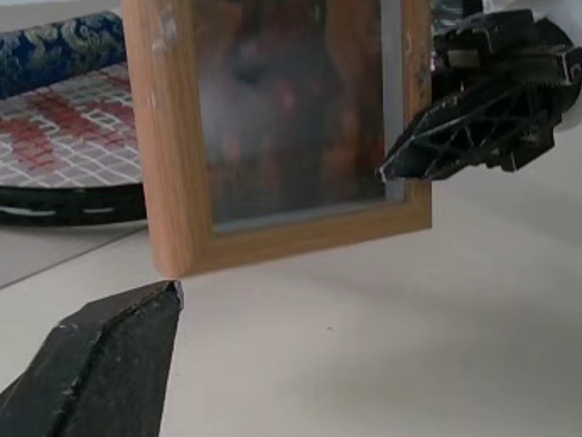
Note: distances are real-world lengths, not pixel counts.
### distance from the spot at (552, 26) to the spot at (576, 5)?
approximately 1.7 cm

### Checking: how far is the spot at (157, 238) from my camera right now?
approximately 24.5 cm

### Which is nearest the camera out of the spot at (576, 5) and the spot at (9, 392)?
the spot at (9, 392)

